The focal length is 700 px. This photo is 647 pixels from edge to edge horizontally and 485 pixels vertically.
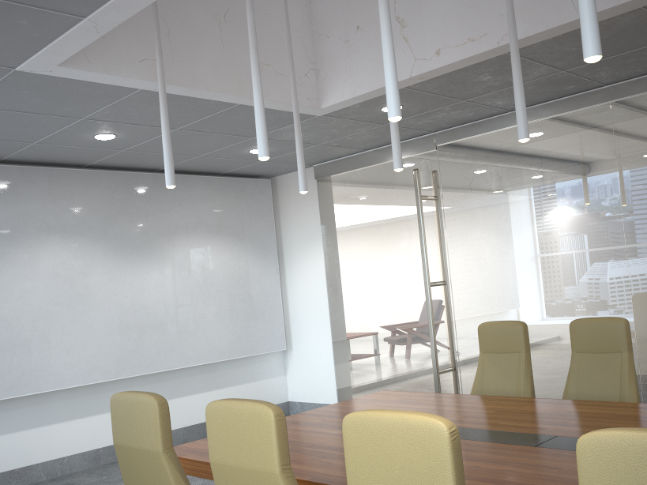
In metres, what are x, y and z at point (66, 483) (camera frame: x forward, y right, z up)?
(7.25, -2.73, -2.56)

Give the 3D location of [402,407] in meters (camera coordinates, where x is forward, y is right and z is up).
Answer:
(5.08, 0.57, -1.20)

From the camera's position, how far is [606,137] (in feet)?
22.9

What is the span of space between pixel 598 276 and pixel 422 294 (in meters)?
2.13

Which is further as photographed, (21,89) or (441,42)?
(441,42)

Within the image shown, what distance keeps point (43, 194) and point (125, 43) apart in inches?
123

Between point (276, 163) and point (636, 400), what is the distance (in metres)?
5.58

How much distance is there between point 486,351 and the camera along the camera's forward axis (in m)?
5.91

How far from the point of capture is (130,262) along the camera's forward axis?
27.4ft

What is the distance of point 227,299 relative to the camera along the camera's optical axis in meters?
9.33

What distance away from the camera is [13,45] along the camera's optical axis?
14.2 feet

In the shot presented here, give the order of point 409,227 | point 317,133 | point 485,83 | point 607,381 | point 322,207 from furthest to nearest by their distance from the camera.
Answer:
1. point 322,207
2. point 409,227
3. point 317,133
4. point 485,83
5. point 607,381

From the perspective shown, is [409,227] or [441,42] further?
[409,227]

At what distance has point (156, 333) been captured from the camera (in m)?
8.48

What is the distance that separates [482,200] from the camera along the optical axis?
7932 mm

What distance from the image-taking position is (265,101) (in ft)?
20.2

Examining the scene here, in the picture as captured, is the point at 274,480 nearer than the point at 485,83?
Yes

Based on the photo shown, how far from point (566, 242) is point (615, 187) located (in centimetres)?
71

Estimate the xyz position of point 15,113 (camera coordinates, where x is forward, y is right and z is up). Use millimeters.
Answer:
(5763, -2562, 1074)

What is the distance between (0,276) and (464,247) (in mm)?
5087

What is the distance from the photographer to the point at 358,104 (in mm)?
6668

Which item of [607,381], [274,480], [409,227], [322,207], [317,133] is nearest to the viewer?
[274,480]

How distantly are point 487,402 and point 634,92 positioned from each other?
3.56 meters
